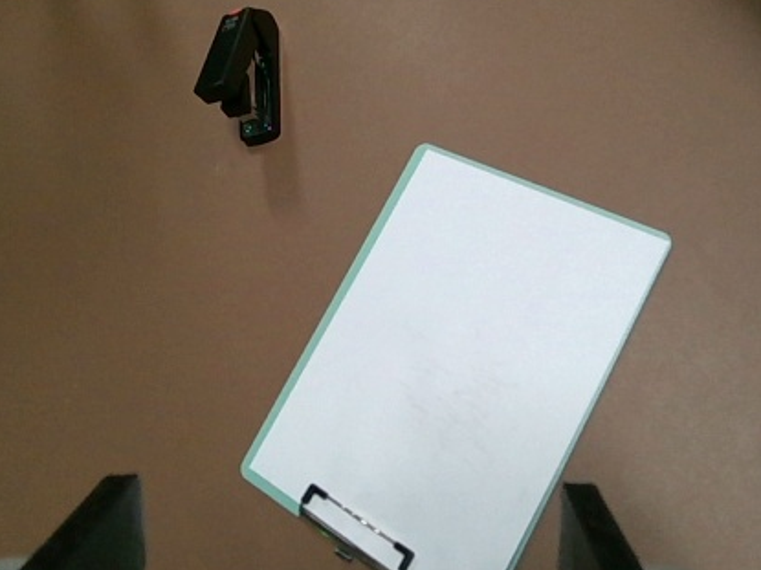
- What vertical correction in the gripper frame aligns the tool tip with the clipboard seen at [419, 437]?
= down: 12.5 cm
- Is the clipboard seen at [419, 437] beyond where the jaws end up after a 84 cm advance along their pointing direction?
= nope
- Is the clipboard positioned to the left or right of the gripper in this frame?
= right
